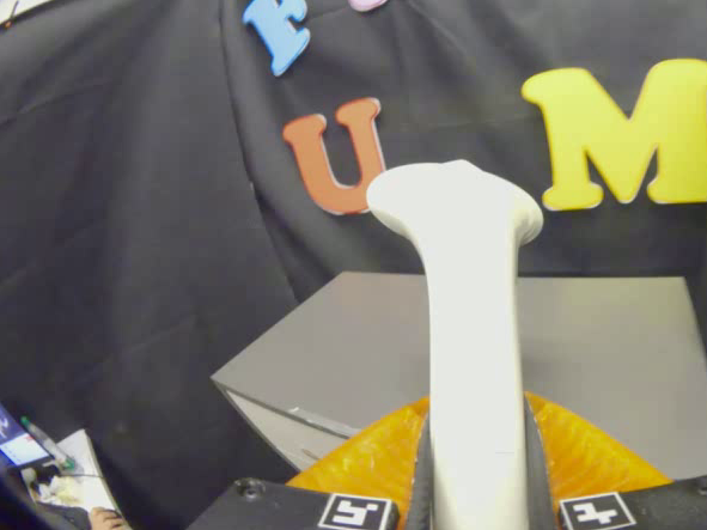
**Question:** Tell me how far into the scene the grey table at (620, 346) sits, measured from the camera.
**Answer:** 29.6cm.

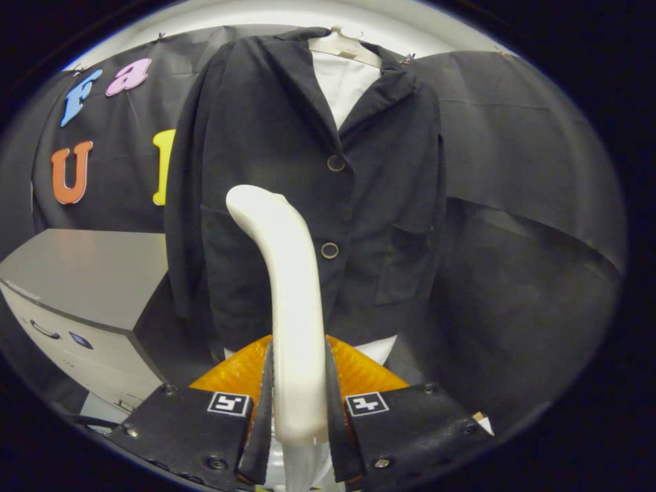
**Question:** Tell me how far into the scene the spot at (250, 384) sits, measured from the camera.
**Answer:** 7.5cm.

